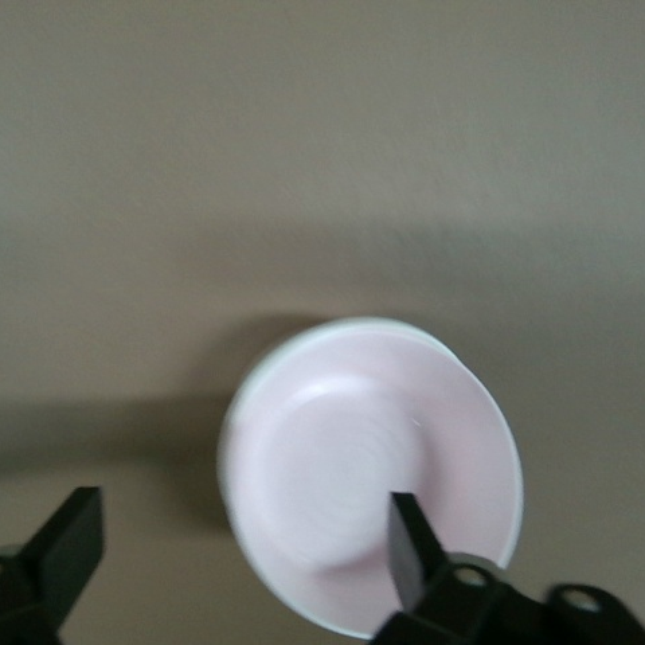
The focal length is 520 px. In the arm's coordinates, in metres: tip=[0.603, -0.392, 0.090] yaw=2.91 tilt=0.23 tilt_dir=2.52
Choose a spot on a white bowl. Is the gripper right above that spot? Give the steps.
White bowl: pixel (362, 410)
Where the gripper would land: (226, 459)
Gap right in the image ≈ 0.064 m
Gap up in the image ≈ 0.010 m
Image right, in the arm's axes = (cos(yaw), sin(yaw)) = (cos(2.91), sin(2.91)) = (-0.973, 0.230)
Image up, in the arm's axes = (-sin(yaw), cos(yaw)) = (-0.230, -0.973)
Move = gap right × image right + gap up × image up = 0.064 × (-0.973, 0.230) + 0.010 × (-0.230, -0.973) = (-0.065, 0.005) m
New position = tip + move = (0.603, -0.392) + (-0.065, 0.005) = (0.538, -0.387) m
Length of the move = √((-0.065)² + 0.005²) = 0.065 m
Lined up (within 0.02 m)? 0.065 ≥ 0.02, so no
